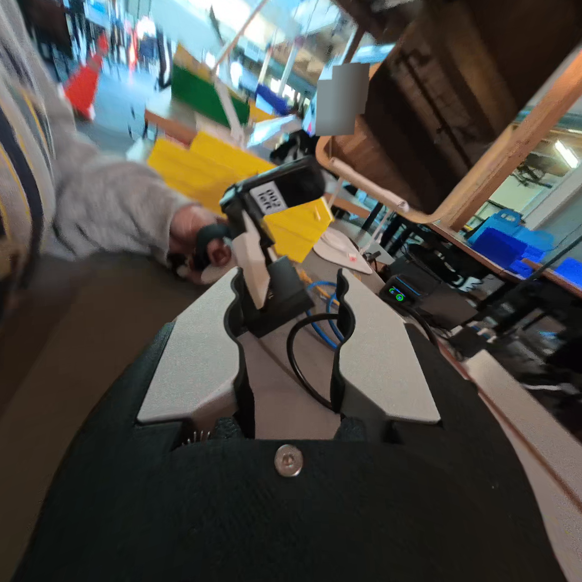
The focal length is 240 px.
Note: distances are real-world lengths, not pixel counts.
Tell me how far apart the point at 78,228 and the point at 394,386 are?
12.54 inches

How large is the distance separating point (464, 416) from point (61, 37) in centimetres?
489.4

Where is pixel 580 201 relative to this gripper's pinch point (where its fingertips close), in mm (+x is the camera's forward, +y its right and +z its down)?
(2618, 3291, -1000)

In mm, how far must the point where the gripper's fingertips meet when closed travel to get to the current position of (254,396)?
131

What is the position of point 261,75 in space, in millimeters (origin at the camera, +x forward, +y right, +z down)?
(4872, -590, -4303)

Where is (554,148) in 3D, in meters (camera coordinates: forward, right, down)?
(3.175, 3.424, -1.859)

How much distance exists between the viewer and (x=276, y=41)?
4.864 meters

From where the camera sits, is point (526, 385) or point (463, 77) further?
point (526, 385)

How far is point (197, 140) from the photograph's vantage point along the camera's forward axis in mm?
495

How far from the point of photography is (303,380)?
24.8 cm

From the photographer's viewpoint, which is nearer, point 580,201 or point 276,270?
point 276,270

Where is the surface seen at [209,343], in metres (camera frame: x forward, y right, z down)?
(0.083, -0.028, 0.018)

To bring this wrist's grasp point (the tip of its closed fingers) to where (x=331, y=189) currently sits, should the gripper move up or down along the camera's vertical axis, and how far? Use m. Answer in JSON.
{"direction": "up", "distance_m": 0.365}

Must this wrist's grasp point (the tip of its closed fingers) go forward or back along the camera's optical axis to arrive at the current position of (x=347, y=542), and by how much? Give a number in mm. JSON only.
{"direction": "back", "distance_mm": 113}

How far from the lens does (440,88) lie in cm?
48.6

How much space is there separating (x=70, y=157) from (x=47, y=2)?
4469 mm

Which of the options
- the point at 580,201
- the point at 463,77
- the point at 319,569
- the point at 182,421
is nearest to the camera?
the point at 319,569

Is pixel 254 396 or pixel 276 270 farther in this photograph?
pixel 254 396

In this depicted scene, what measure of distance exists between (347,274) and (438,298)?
545 millimetres

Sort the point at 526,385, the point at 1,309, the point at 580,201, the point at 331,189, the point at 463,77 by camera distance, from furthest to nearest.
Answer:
the point at 580,201 → the point at 526,385 → the point at 331,189 → the point at 463,77 → the point at 1,309

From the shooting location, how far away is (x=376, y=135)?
1.740 feet

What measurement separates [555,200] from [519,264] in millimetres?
2442

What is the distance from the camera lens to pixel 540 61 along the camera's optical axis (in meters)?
0.428

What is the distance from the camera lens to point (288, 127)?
75.2 cm

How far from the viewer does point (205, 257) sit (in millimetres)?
220

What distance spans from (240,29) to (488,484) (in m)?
0.749

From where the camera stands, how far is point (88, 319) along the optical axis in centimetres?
20.7
